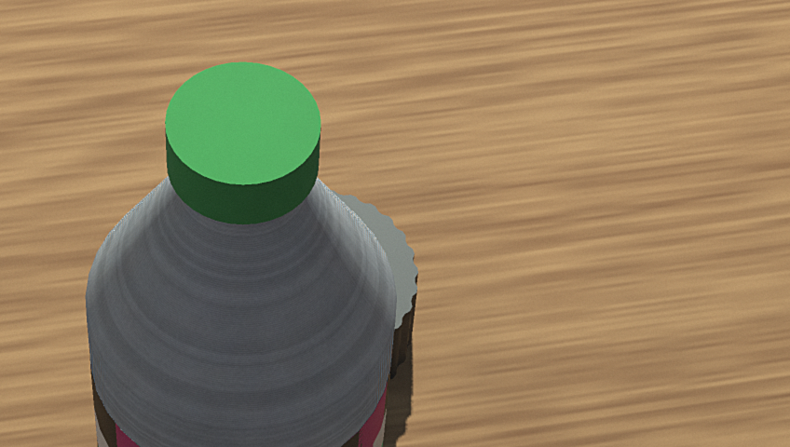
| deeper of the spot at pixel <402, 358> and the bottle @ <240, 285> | the spot at pixel <402, 358> |
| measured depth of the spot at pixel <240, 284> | 46.5 centimetres |
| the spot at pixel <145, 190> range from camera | 68.6 centimetres |
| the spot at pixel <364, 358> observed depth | 48.8 centimetres |
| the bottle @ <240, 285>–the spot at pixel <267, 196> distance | 2.6 centimetres |
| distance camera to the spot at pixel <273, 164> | 44.5 centimetres |
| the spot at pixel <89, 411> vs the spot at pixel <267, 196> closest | the spot at pixel <267, 196> |
